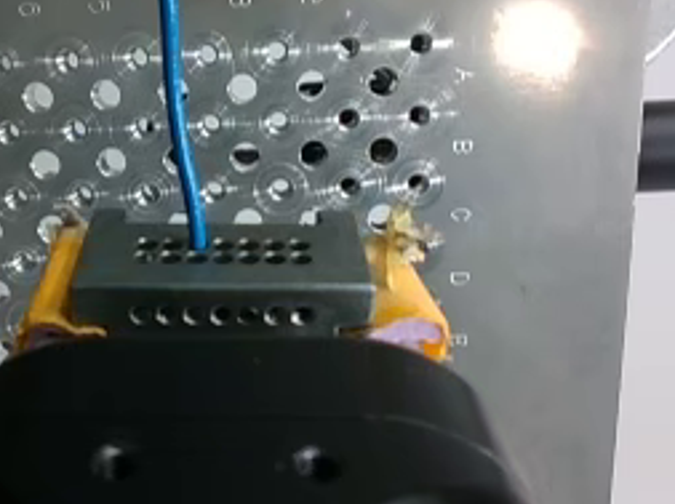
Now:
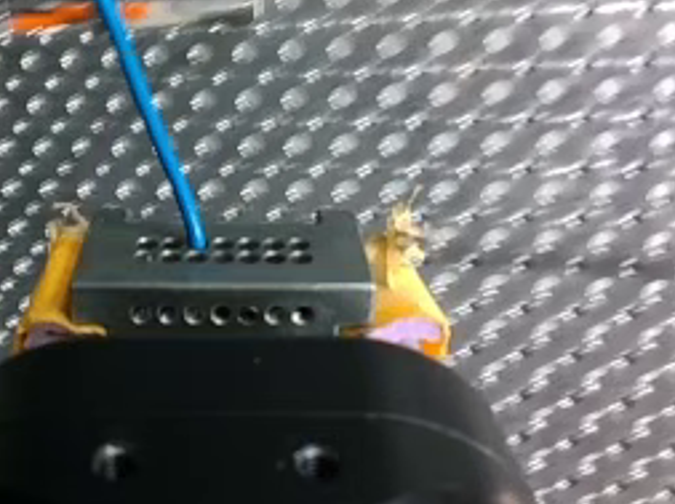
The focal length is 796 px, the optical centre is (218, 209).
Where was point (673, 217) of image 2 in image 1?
out of view
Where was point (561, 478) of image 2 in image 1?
out of view
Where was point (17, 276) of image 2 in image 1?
out of view
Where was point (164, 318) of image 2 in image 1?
moved
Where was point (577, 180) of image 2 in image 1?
out of view
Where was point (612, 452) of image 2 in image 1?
out of view
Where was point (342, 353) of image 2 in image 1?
on the gripper
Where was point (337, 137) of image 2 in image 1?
out of view
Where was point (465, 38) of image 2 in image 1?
out of view
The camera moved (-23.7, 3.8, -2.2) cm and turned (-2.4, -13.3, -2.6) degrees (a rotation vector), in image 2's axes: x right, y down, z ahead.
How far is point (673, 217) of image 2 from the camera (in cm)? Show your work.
Same point in image 1: out of view, so can't triangulate
Depth ≈ 30.6 cm
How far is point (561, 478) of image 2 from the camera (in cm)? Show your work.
Same point in image 1: out of view, so can't triangulate
Depth ≈ 34.8 cm
